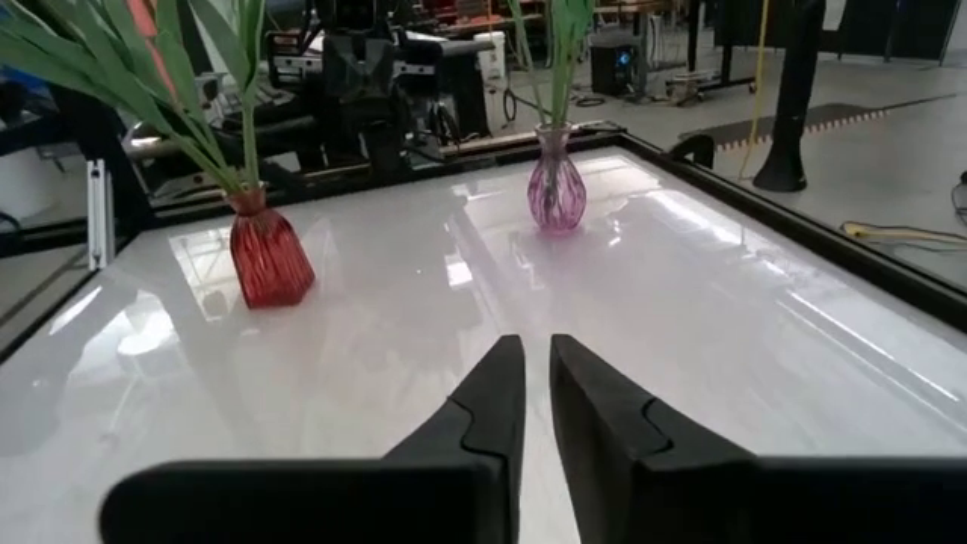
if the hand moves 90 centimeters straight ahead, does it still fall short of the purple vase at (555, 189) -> nope
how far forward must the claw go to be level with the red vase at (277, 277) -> 325 millimeters
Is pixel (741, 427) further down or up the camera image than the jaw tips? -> down
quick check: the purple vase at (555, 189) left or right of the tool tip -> right
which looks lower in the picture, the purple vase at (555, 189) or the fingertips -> the fingertips
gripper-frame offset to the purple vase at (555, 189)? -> right 53 millimeters; down 39 millimeters; forward 404 millimeters
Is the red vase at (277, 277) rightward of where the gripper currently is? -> nope
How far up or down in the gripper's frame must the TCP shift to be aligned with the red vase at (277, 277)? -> down 105 millimeters
